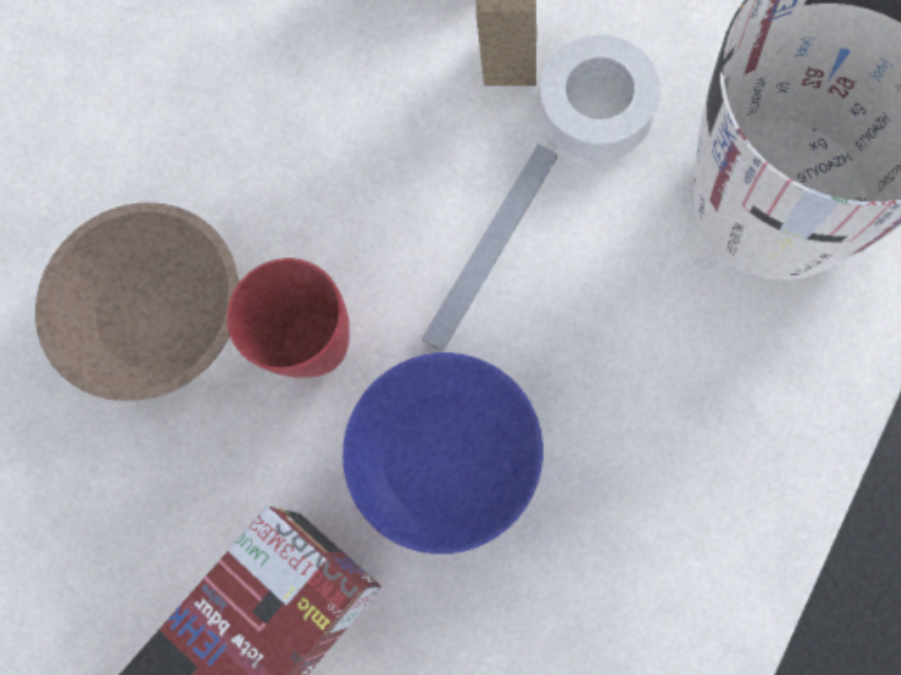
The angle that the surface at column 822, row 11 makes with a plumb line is 3 degrees.
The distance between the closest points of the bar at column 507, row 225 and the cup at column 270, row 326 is 32 millimeters.
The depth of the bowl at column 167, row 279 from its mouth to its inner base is 19 millimeters.
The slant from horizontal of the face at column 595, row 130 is 0 degrees.
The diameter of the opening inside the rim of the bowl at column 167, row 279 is 82 millimeters.
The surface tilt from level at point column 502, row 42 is 90 degrees.
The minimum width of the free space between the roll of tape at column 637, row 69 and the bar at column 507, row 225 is 5 millimeters.
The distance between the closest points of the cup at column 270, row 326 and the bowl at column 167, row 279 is 10 millimeters.
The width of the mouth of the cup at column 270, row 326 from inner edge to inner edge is 44 millimeters.
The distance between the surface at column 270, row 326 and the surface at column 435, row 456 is 93 millimeters.
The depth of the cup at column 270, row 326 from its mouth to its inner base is 51 millimeters.
